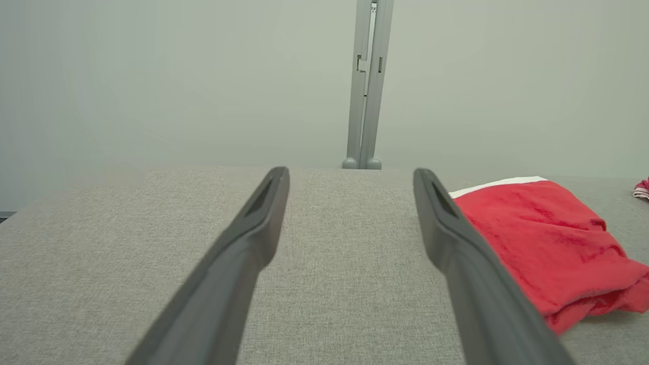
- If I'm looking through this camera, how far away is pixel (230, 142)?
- It's about 77.1 cm away.
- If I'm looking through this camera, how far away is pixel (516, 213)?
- It's about 27.6 cm away.
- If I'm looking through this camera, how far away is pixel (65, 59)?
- It's about 65.8 cm away.
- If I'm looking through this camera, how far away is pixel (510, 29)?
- It's about 64.1 cm away.
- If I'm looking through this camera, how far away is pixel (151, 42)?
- It's about 64.6 cm away.
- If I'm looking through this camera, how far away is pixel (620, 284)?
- It's about 21.8 cm away.
